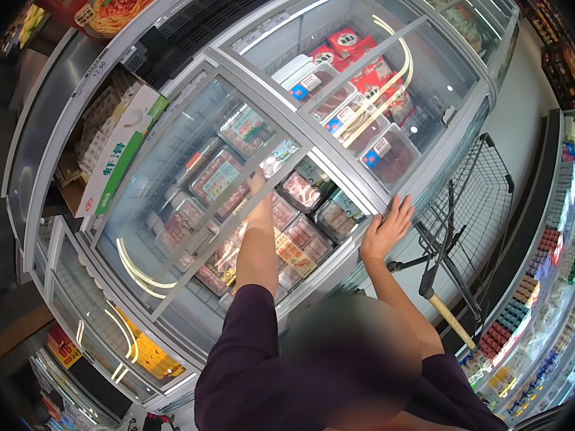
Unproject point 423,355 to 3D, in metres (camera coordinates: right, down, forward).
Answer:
(0.213, 0.222, 0.243)

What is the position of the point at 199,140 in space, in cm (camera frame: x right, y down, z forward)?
(-31.6, -26.8, 71.4)

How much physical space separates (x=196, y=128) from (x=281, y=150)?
309 mm

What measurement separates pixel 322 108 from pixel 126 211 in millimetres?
784

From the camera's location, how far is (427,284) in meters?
0.44

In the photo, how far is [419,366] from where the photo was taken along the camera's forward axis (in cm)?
22.9

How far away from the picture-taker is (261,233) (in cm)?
50.8

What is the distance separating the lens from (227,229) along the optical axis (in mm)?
506

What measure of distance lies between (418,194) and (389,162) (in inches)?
10.37

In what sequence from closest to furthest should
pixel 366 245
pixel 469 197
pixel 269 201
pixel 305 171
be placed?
pixel 366 245 → pixel 269 201 → pixel 305 171 → pixel 469 197

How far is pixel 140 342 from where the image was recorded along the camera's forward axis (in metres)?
0.80

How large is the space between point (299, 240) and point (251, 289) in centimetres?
43.3

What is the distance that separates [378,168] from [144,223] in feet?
3.03

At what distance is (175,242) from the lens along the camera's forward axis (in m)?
0.74

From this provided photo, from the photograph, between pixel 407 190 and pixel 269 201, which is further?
pixel 269 201

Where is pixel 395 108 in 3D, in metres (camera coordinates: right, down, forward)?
(0.475, -0.472, 0.802)

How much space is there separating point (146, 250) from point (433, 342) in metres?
0.92

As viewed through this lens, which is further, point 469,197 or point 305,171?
point 469,197

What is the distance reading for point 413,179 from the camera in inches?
19.35

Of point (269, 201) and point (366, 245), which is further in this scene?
point (269, 201)

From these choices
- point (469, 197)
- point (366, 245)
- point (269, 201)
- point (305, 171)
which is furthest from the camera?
point (469, 197)

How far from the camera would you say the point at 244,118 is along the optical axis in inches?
28.35

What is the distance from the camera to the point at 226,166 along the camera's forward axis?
74.5cm
